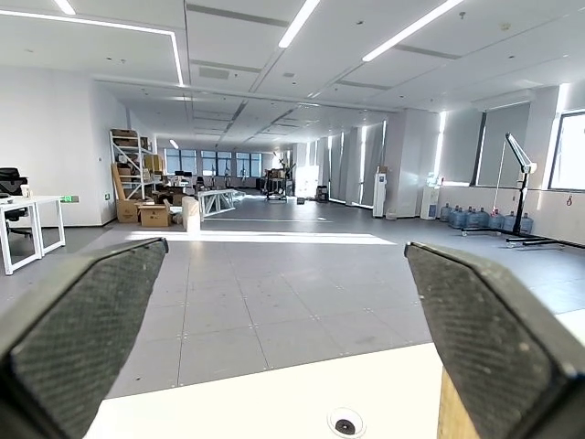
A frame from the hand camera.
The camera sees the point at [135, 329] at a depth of 8.0cm.
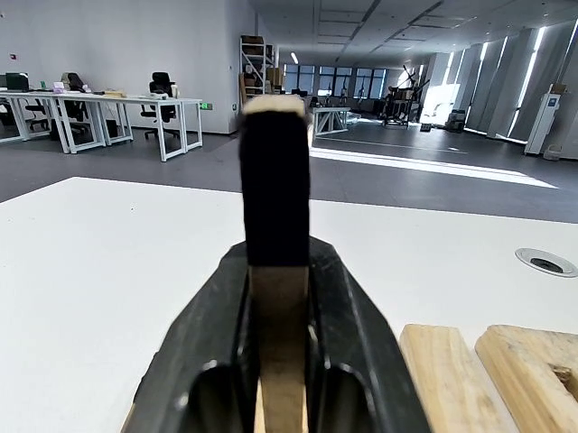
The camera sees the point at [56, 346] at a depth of 17.4cm.
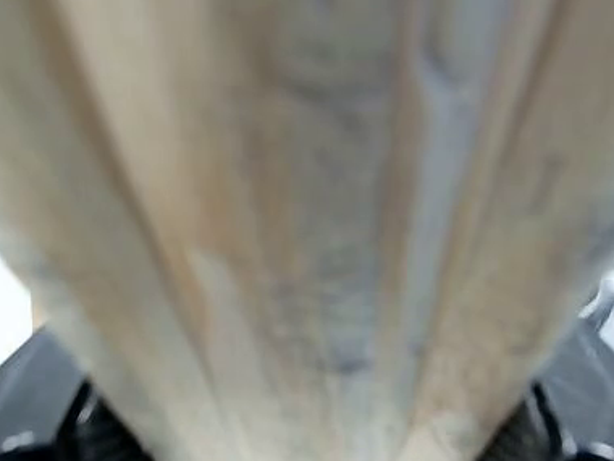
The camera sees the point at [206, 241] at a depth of 4.1cm.
